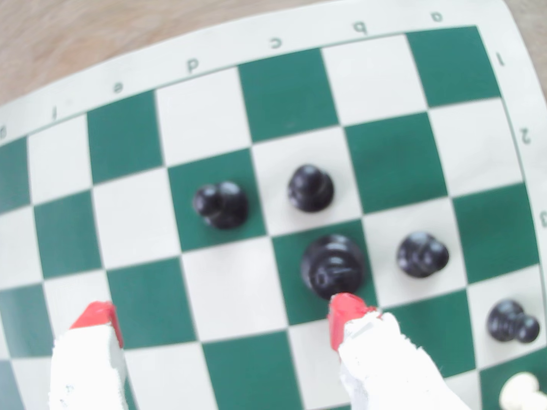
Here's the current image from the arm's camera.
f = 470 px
[request] Which of the spot at pixel (80, 53) or the spot at pixel (524, 288) is the shorter distance from the camera?
[A] the spot at pixel (524, 288)
[B] the spot at pixel (80, 53)
[reply] [A]
[request] Tell me if the spot at pixel (140, 33) is beyond 16 centimeters from the camera.
[A] Yes
[B] No
[reply] [A]
[request] How far away does the spot at pixel (418, 76) sit from the point where this was shot?
[A] 8 centimeters
[B] 18 centimeters
[C] 41 centimeters
[D] 89 centimeters
[reply] [B]
[request] Depth to the spot at pixel (49, 162), please.
[A] 30 centimeters
[B] 20 centimeters
[C] 67 centimeters
[D] 45 centimeters
[reply] [B]
